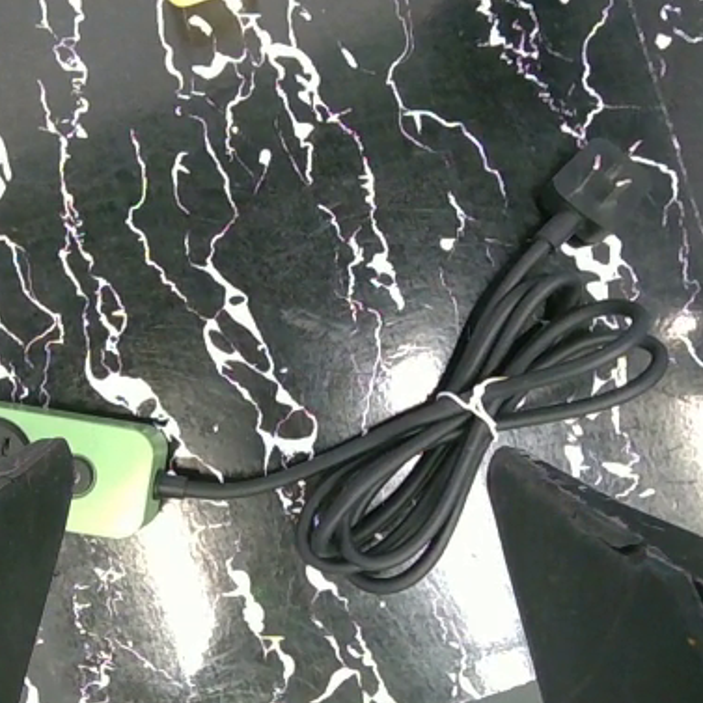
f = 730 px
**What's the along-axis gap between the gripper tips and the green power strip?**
That'd be 0.082 metres.

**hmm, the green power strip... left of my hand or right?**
It's left for the green power strip.

